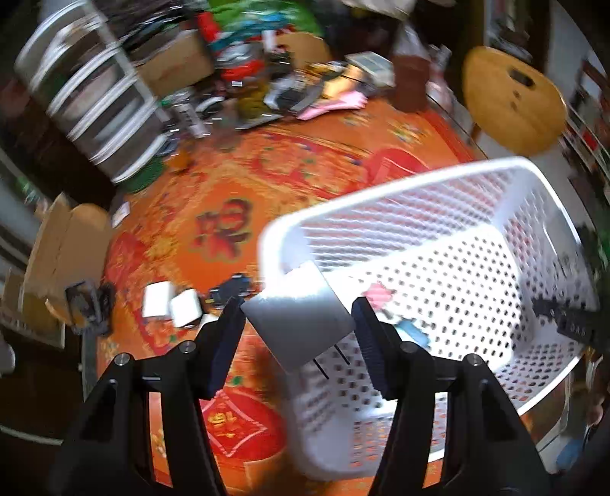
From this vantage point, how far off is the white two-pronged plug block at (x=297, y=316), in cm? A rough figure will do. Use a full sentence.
Along the camera's viewing axis, the white two-pronged plug block at (x=297, y=316) is 10 centimetres out.
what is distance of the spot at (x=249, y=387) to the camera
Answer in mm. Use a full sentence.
Relative to the camera, the spot at (x=249, y=387) sits at a depth of 259 millimetres.
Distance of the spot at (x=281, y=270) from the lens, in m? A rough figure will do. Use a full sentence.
The spot at (x=281, y=270) lies at roughly 0.19 metres from the camera.
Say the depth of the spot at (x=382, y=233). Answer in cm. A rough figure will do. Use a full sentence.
Measured from the camera, the spot at (x=382, y=233) is 23 centimetres away.
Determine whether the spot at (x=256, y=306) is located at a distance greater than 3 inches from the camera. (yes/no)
Yes
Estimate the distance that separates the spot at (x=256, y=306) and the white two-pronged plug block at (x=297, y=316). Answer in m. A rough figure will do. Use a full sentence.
The white two-pronged plug block at (x=297, y=316) lies at a distance from the spot at (x=256, y=306) of about 0.02 metres.
